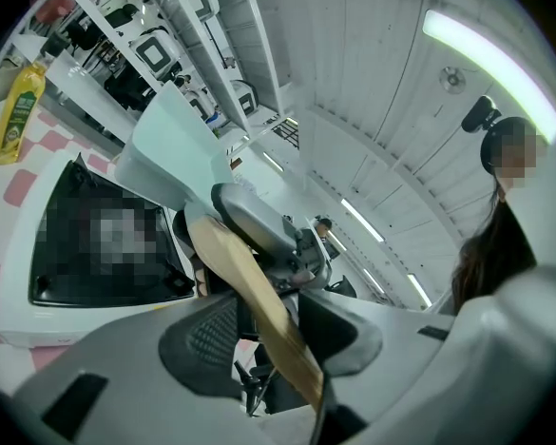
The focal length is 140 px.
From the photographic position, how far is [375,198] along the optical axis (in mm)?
2559

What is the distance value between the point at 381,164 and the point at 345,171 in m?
1.18

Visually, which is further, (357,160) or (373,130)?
(357,160)

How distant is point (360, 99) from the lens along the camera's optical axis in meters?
1.40

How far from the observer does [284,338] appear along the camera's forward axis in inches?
2.90

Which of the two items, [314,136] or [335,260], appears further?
[335,260]

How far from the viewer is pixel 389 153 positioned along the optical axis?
1.64 metres

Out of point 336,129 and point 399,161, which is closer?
point 399,161

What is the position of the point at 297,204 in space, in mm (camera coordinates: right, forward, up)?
(677, 4812, 596)

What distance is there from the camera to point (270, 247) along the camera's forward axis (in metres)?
0.11

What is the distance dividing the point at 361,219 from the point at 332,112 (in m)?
2.12

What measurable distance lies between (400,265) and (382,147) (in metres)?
3.12

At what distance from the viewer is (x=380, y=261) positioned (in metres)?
3.92

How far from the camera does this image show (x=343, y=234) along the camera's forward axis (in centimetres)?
509.8

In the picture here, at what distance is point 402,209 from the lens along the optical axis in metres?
2.11

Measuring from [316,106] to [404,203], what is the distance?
2.25 metres

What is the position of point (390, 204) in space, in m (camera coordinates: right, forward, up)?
(2.115, 2.328, 0.327)

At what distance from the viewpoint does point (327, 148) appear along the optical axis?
2.77 metres

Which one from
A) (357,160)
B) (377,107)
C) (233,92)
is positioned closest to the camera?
(233,92)

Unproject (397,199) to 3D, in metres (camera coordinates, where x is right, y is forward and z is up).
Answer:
(2.071, 2.076, 0.397)

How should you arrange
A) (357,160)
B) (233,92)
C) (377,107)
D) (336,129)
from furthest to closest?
(357,160) > (336,129) > (377,107) > (233,92)

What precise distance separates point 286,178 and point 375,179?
314.2 cm

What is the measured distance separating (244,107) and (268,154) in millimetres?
4019
